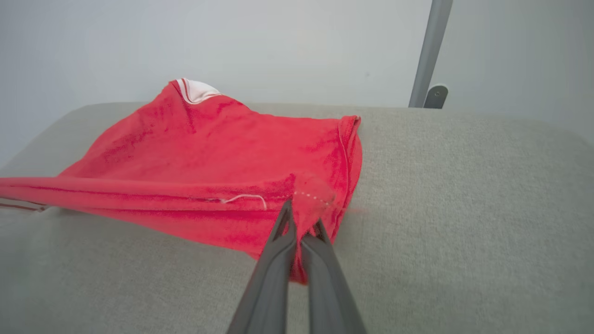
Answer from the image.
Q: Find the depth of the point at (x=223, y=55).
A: 22.3 in
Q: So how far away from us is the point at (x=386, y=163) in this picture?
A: 11.2 in
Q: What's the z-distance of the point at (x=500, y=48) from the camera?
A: 18.8 in
